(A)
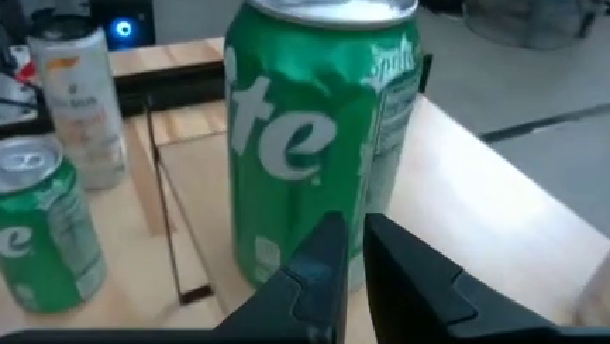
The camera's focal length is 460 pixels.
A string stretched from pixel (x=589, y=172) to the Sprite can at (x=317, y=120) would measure 2.16 meters.
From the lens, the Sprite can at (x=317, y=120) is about 0.14 meters away.
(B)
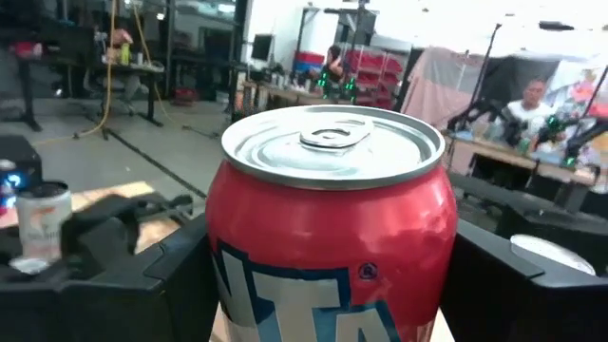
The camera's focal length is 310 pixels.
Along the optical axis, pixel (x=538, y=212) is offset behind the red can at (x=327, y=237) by 1.92 meters.
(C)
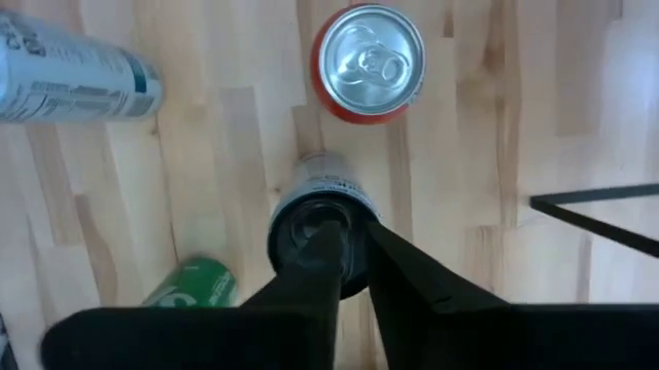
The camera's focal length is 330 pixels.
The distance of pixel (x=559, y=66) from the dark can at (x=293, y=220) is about 0.28 meters.
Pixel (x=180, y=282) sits 0.26 meters from the camera.
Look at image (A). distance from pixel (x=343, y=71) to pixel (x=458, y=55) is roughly 2.88 meters
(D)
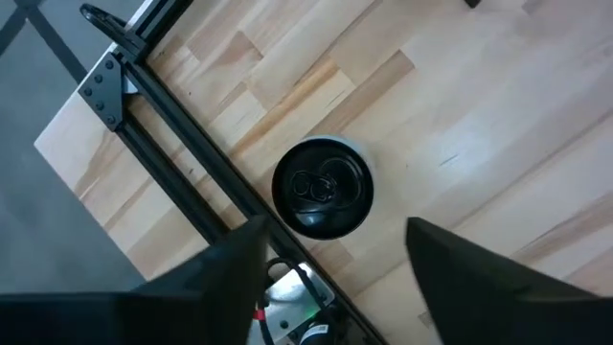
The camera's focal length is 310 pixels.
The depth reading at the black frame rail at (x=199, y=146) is 0.33 meters.
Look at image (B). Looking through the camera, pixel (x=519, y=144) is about 2.35 meters away.
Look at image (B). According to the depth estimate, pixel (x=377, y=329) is 0.06 meters from the camera.
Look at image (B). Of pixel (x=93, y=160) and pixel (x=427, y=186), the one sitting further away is pixel (x=93, y=160).
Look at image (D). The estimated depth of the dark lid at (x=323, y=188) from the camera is 0.16 meters.
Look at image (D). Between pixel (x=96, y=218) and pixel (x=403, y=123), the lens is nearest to pixel (x=403, y=123).
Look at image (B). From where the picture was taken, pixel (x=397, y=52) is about 5.75 meters away.
